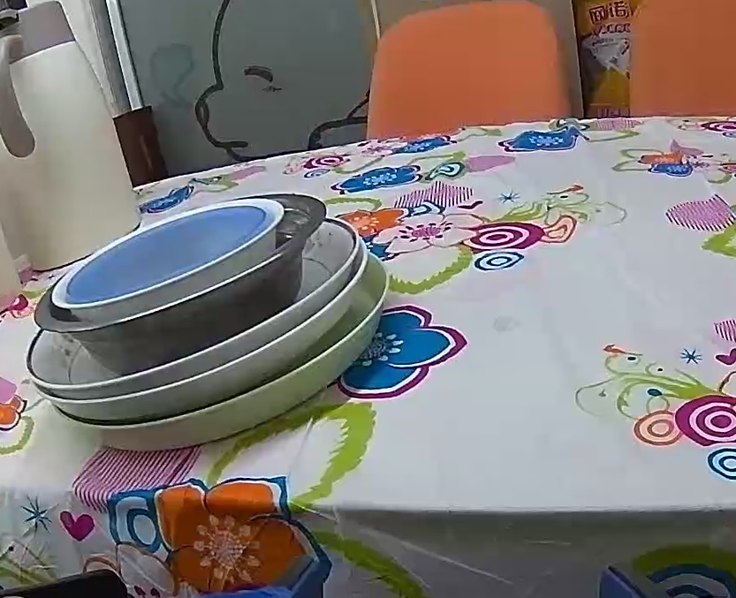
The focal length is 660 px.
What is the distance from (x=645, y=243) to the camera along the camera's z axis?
0.35 meters

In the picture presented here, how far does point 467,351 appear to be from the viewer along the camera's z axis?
27.9 cm

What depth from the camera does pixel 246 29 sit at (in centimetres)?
172.9

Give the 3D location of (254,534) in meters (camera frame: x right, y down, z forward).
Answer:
(-0.042, 0.082, 0.223)

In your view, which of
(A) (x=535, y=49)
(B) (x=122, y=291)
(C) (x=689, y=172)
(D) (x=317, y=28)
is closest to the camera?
(B) (x=122, y=291)

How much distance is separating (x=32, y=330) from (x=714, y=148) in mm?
571

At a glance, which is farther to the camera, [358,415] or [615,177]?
[615,177]

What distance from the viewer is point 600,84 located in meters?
1.34

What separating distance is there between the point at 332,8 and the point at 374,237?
1.40 metres

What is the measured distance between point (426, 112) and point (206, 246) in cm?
88.0

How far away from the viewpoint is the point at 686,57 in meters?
0.97

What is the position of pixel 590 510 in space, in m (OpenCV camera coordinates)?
(0.065, 0.062, 0.180)

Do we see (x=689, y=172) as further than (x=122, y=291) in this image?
Yes

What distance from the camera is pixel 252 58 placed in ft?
5.79

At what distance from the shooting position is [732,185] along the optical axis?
16.45 inches

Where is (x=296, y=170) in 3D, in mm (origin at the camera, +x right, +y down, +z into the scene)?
(-79, -139, 703)

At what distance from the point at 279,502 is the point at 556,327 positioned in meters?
0.14

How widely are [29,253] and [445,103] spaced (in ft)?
2.48

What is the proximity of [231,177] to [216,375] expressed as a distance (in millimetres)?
560

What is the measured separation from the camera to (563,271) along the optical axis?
33.4cm

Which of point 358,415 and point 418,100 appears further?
point 418,100

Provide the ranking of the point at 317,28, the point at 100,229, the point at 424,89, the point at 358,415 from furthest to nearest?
the point at 317,28, the point at 424,89, the point at 100,229, the point at 358,415

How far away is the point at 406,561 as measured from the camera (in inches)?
8.05
